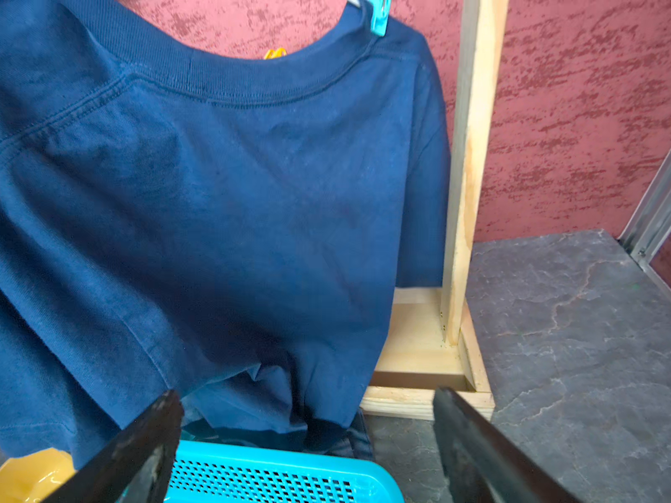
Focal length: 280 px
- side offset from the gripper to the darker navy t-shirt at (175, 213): 11.9 centimeters to the left
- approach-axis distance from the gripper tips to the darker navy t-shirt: 17.9 centimeters
